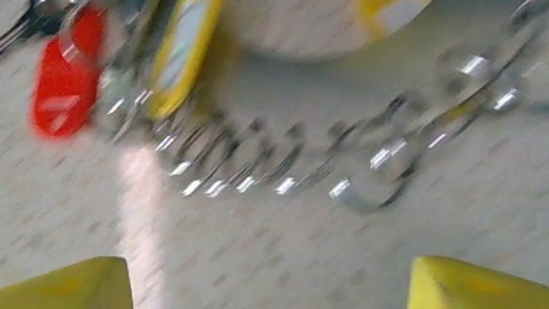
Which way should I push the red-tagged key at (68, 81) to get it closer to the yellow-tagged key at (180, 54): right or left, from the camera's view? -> right
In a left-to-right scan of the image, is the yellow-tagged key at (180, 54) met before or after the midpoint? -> before
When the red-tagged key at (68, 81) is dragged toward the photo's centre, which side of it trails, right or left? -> left
